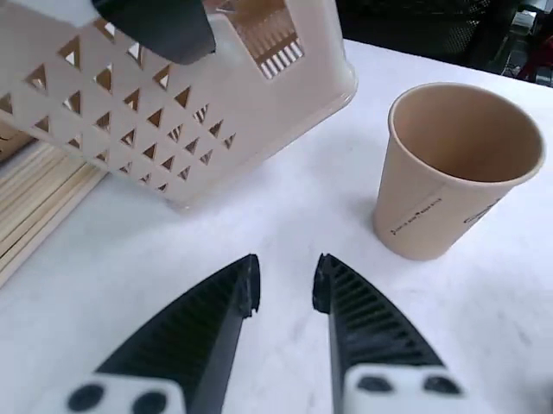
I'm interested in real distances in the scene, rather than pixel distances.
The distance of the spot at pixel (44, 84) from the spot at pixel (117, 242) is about 5 inches.
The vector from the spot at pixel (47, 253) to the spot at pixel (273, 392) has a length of 6 inches.
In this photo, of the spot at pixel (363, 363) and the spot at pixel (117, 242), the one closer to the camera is the spot at pixel (363, 363).
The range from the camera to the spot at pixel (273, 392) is 8 inches.
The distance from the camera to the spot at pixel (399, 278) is 9 inches.
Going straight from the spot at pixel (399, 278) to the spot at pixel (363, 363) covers 7 inches.
